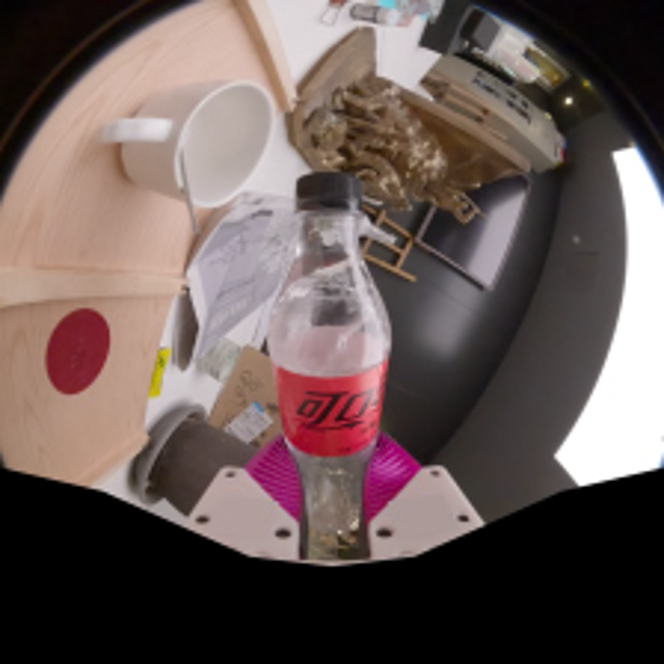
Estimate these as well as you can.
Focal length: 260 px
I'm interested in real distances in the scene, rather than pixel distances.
Please determine how far apart pixel (434, 268) and pixel (410, 214) are. Round it. Reply in plain English.
=> Just about 54 cm.
Point to a white cup, then give the depth in centimeters.
=> (200, 137), 14 cm
From this vantage point, how far off is pixel (389, 404)? Round it. Reply in plain English.
=> 251 cm from the camera.
